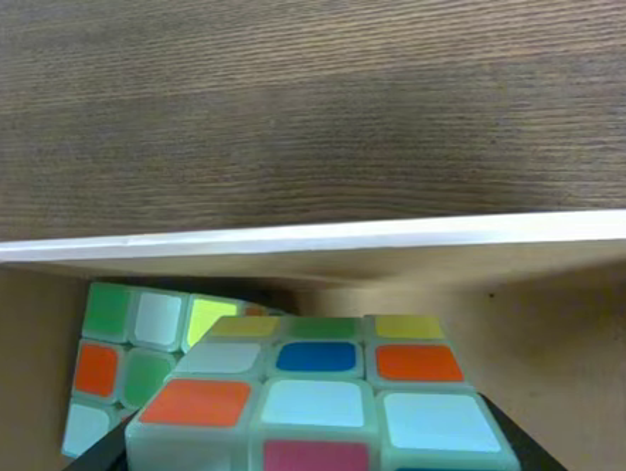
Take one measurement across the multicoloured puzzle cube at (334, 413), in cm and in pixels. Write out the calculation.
Physical size ≈ 5.5 cm
Edge pixels: (139, 413), (489, 413)
Apparent size = 489 - 139 = 350 px
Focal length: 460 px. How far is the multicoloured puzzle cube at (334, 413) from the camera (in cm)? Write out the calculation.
Depth = focal length × physical size / apparent size = 460 × 5.5 / 350 = 7.2 cm
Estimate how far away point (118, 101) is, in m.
0.24
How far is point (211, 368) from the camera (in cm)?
8.7
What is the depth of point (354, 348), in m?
0.09
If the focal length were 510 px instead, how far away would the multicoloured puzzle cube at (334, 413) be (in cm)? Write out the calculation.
Depth = focal length × physical size / apparent size = 510 × 5.5 / 350 = 8.0 cm
